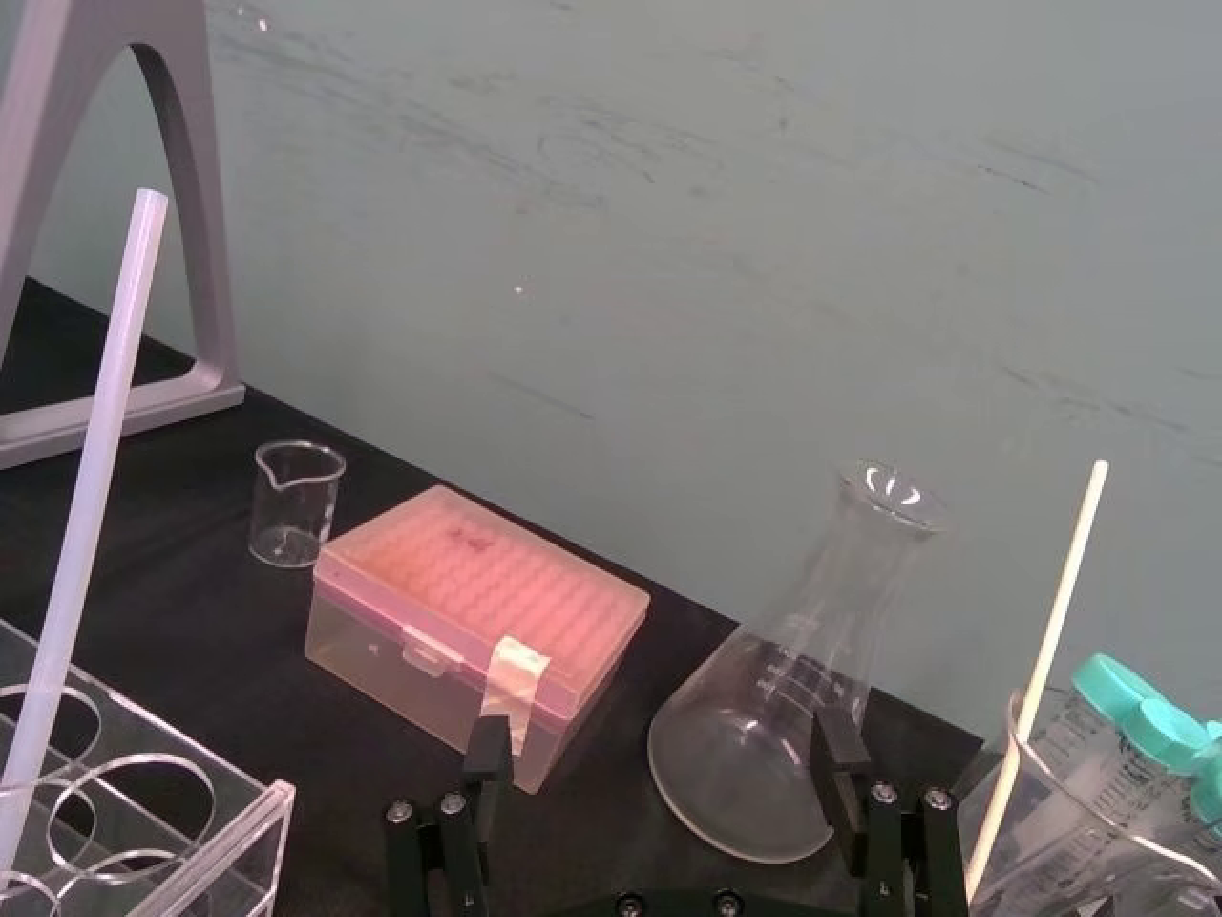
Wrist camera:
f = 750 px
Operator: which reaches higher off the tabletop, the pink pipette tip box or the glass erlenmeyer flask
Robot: the glass erlenmeyer flask
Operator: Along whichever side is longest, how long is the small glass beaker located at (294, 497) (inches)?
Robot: around 2.4 inches
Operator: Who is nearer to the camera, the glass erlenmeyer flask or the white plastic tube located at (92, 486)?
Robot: the white plastic tube
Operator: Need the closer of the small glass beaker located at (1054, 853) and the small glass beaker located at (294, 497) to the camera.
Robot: the small glass beaker located at (1054, 853)
